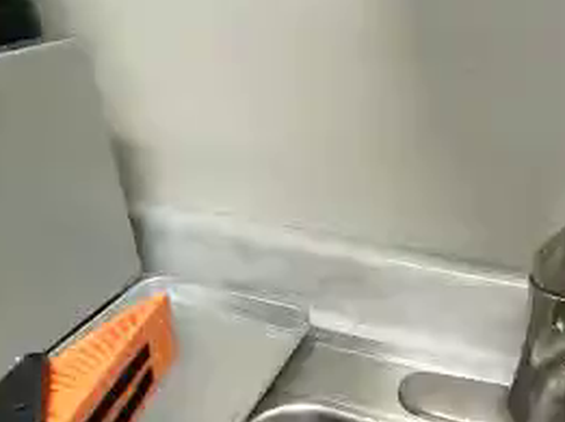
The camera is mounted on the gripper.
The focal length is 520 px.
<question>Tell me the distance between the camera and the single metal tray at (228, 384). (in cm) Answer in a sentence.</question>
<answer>The range from the camera to the single metal tray at (228, 384) is 55.0 centimetres.</answer>
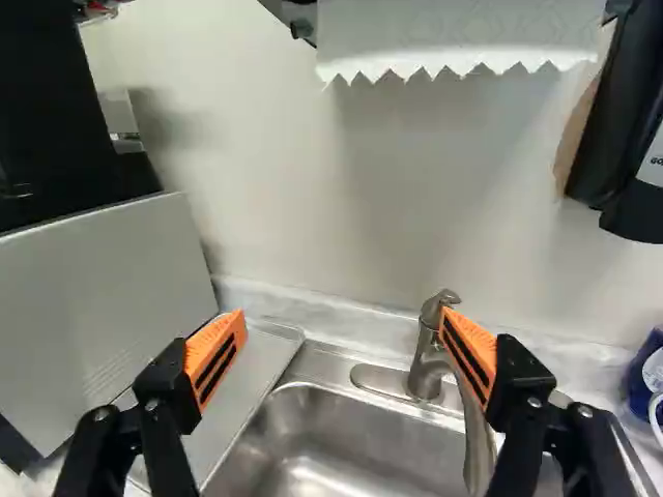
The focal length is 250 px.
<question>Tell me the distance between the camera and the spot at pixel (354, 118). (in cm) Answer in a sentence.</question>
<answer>The range from the camera to the spot at pixel (354, 118) is 38.4 centimetres.</answer>
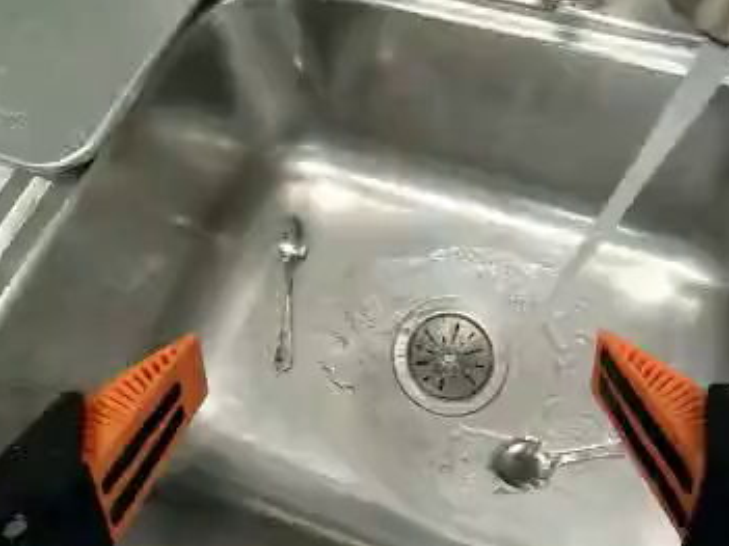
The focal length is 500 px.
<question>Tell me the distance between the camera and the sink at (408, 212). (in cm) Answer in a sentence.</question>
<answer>The range from the camera to the sink at (408, 212) is 53.2 centimetres.</answer>
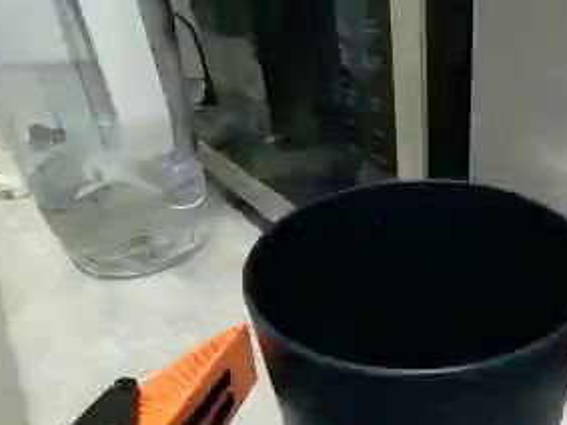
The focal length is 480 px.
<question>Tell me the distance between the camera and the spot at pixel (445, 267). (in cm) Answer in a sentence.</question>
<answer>The range from the camera to the spot at pixel (445, 267) is 16.3 centimetres.</answer>
